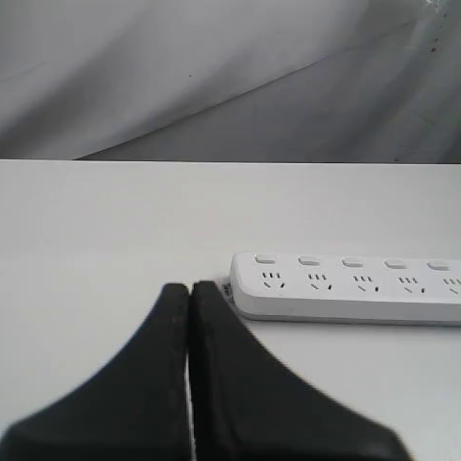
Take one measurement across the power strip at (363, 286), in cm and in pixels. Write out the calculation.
Actual size ~ 6.0 cm
Edges: (362, 322), (364, 257)
Size in the image = sqrt((364 - 362)**2 + (322 - 257)**2) = 65 px
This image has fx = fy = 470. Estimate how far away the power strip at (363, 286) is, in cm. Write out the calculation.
Depth = focal length * actual size / size in the image = 470 * 6.0 / 65 = 43.4 cm
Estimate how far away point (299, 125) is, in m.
1.024
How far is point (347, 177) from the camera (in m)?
0.687
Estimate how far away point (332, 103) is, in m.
1.016
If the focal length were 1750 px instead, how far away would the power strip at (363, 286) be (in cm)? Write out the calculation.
Depth = focal length * actual size / size in the image = 1750 * 6.0 / 65 = 161.5 cm
